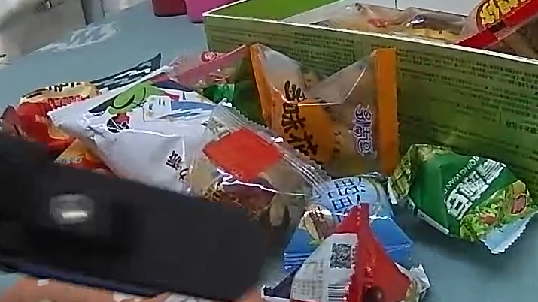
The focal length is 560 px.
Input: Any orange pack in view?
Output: yes
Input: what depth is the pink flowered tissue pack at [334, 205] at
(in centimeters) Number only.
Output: not found
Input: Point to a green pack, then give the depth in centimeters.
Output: [469, 194], 20.5cm
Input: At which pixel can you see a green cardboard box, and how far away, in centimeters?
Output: [526, 113], 21.6cm
